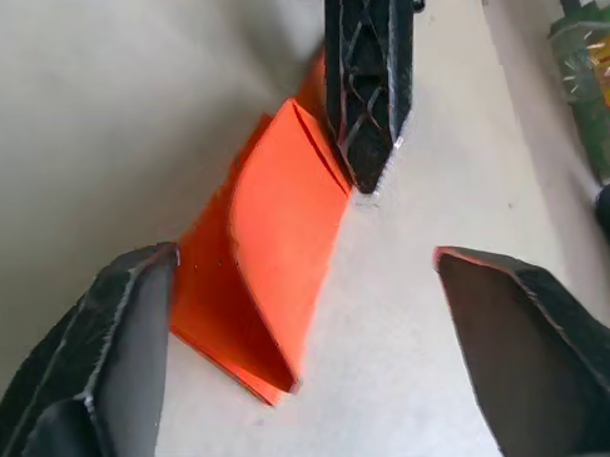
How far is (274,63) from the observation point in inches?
6.69

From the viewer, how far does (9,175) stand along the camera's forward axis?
98 millimetres

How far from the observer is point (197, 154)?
13.3cm

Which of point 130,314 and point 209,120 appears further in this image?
point 209,120

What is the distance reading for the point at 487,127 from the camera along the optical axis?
27.6cm

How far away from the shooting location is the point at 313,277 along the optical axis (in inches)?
5.26

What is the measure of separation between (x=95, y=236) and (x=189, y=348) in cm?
3.3

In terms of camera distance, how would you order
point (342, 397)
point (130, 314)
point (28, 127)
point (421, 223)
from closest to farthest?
point (130, 314) → point (28, 127) → point (342, 397) → point (421, 223)

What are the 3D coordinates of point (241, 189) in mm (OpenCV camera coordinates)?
(-16, -10, 120)

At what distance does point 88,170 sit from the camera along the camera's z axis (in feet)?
0.363

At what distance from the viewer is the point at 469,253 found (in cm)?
10.0

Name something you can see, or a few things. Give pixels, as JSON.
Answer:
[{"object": "paper", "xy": [264, 243]}]

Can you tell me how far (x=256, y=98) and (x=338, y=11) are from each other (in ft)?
0.121

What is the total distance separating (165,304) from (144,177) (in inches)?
1.49

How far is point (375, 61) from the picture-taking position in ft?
0.463

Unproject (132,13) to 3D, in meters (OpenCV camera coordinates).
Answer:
(-0.049, -0.061, 0.132)

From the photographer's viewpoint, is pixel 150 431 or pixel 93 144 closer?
pixel 150 431

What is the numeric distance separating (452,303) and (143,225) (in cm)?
7.1
